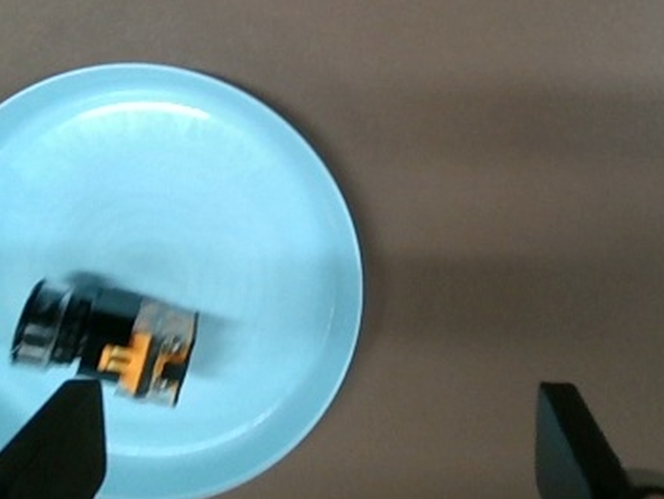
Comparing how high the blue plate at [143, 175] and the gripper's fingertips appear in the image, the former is higher.
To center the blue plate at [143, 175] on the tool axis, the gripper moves 3.3 inches left and 1.4 inches up.
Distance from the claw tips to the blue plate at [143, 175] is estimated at 7.0 inches.
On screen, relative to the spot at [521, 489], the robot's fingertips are higher.
